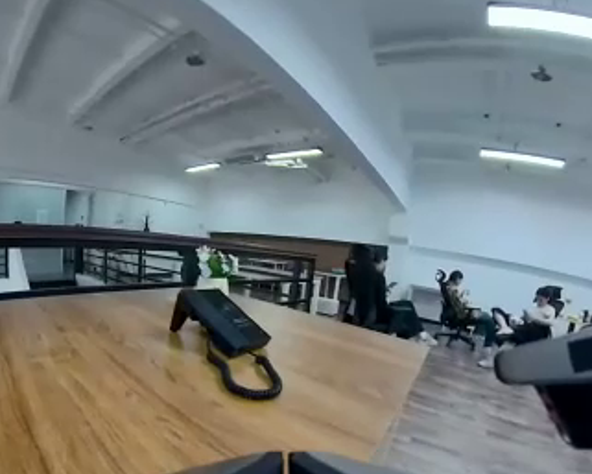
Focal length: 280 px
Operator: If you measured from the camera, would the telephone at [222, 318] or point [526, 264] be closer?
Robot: The telephone at [222, 318]
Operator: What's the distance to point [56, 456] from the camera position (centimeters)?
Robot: ~15.4 centimeters
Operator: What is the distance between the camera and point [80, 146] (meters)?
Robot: ~5.423 meters
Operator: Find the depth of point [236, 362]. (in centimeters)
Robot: ~46.0 centimeters
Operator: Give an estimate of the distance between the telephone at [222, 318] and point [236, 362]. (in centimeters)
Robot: ~11.6 centimeters
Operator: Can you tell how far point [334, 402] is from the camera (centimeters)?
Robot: ~36.1 centimeters
